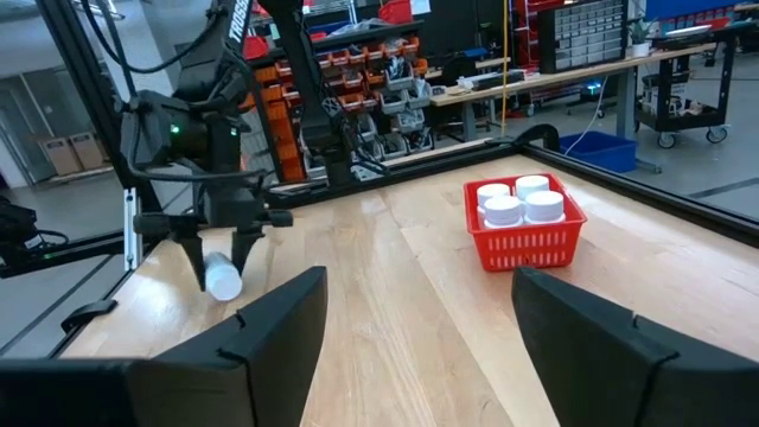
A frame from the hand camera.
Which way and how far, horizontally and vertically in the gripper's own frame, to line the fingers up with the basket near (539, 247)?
right by 151 mm, down by 112 mm
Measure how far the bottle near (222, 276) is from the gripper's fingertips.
about 404 mm
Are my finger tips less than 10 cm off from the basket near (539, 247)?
no
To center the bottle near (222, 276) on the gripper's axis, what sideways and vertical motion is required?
left by 201 mm, down by 173 mm
